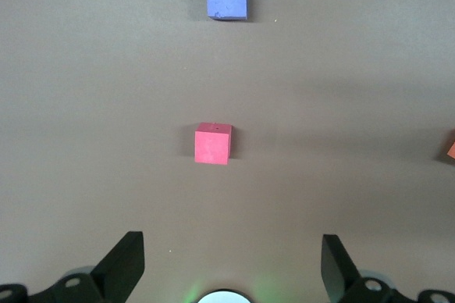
> Q: in the gripper's own frame, how should the end effector translate to align with the pinkish-red cube at pixel [212, 137] in cm? Use a full sentence.
Aiming the tool tip at the pinkish-red cube at pixel [212, 137] without moving forward requires 6.0 centimeters left and 2.9 centimeters up.
> Looking down the gripper's axis, how far ahead of the tips is the pinkish-red cube at pixel [212, 137] in cm? Use a full sentence.
Measured along the approach axis, the fingertips are short of the pinkish-red cube at pixel [212, 137] by 37.3 centimeters.
